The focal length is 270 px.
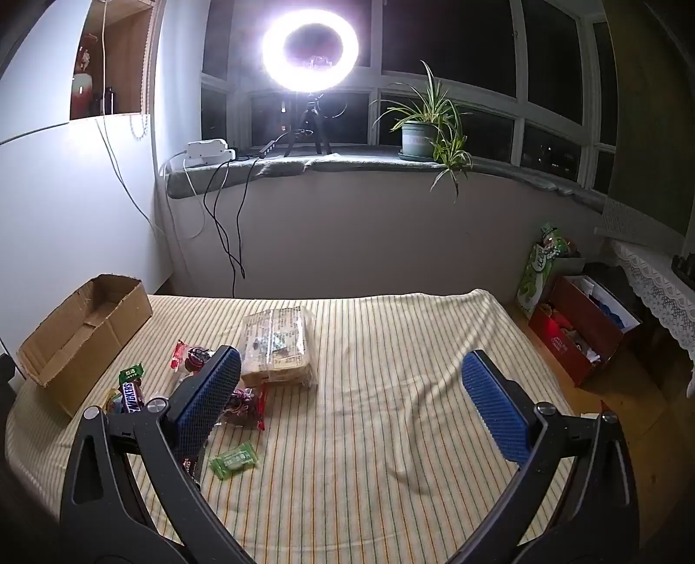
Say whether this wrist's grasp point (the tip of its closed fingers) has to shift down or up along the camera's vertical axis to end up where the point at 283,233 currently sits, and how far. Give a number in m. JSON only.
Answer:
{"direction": "up", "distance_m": 0.145}

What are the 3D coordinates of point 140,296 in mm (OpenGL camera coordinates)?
(-332, -36, -329)

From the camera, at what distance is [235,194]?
634 millimetres

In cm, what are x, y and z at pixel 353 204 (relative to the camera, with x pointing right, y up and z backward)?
(1.0, 17.5, -66.1)

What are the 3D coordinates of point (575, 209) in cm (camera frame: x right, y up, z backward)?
(77.8, 22.5, -65.6)

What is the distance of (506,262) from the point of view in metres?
0.755

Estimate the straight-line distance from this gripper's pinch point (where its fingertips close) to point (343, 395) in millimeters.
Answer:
167

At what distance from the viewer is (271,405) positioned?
25.2cm

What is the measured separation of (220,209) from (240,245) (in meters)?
0.116

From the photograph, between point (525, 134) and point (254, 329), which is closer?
point (254, 329)

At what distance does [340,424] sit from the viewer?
9.24 inches

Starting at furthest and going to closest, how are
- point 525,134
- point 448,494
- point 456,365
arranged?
point 525,134
point 456,365
point 448,494

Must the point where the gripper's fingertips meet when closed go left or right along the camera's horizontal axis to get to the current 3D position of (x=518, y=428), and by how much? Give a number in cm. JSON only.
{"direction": "right", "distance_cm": 4.9}

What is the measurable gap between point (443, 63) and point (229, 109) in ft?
3.759

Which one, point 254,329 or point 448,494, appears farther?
point 254,329

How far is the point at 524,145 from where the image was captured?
3.977 ft

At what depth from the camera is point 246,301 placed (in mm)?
417

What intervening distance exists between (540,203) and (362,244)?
579 millimetres

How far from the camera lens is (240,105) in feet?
3.631

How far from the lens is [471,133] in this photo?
1.222 metres

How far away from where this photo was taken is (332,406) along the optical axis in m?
0.254

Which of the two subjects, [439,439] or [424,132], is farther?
[424,132]

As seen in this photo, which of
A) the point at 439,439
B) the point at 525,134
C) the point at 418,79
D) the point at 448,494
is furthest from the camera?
the point at 525,134

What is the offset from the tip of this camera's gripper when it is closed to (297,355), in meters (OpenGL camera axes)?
(-0.055, -0.048, -0.137)

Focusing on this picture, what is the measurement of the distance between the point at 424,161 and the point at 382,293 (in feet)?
1.289

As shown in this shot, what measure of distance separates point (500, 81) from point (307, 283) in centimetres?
152.9

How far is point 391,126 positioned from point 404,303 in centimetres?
113.6
